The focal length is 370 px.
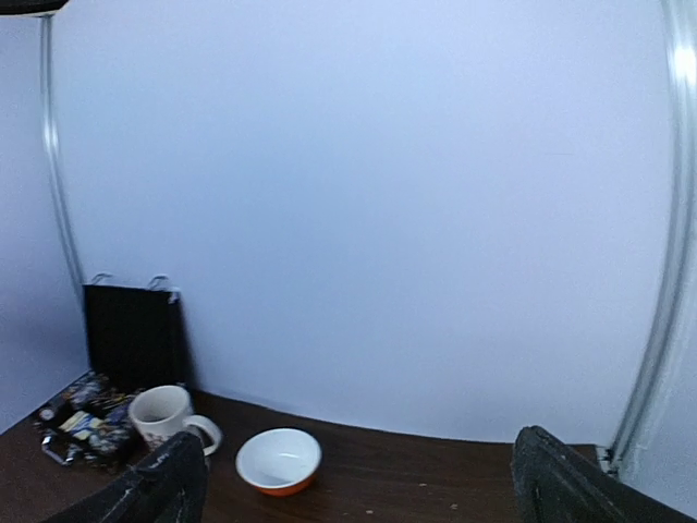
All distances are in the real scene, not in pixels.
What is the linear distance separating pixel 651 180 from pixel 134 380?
0.957 meters

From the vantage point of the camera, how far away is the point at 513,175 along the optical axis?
1.321ft

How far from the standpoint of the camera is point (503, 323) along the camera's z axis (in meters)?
0.456

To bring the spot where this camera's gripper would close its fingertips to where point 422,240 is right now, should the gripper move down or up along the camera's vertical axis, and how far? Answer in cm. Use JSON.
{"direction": "up", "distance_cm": 7.8}

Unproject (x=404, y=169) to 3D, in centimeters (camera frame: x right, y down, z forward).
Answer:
(6.3, -11.0, 44.6)

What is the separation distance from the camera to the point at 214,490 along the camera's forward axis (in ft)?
1.469

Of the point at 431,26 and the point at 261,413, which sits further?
the point at 261,413

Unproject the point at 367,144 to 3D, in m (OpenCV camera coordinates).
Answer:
(0.018, -0.144, 0.453)

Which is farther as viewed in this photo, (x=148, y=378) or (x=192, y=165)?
(x=148, y=378)

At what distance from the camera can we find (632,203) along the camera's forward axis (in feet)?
1.171

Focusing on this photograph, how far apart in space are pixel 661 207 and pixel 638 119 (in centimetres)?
11.1

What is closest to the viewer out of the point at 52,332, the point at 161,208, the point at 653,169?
the point at 653,169

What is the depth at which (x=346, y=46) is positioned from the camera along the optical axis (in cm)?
42.1

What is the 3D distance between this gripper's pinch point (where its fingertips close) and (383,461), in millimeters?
479

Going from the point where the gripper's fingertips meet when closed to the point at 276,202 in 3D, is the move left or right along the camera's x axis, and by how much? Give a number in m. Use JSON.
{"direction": "left", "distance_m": 0.113}

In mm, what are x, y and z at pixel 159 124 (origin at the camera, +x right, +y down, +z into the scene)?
(-339, -233, 557)

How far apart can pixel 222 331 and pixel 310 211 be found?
0.295 metres

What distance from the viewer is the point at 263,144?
1.646 feet

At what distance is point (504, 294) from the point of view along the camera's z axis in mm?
446

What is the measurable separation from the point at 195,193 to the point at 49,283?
0.548 m

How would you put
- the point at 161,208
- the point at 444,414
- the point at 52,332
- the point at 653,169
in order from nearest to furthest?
the point at 653,169, the point at 444,414, the point at 161,208, the point at 52,332

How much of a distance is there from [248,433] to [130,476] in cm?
58.5

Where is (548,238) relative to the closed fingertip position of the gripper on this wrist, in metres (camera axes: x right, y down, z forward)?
(0.235, -0.080, 0.315)

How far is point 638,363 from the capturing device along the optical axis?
39.8 cm

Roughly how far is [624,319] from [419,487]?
0.359m

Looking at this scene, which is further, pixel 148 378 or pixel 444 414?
pixel 148 378

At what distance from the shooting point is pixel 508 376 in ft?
1.554
